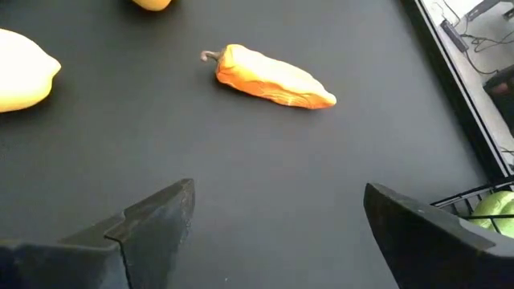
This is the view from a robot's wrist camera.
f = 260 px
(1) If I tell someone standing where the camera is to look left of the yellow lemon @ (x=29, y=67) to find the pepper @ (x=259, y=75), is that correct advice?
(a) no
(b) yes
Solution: a
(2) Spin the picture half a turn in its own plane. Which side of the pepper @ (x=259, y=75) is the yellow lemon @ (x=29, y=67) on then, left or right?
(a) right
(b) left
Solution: a
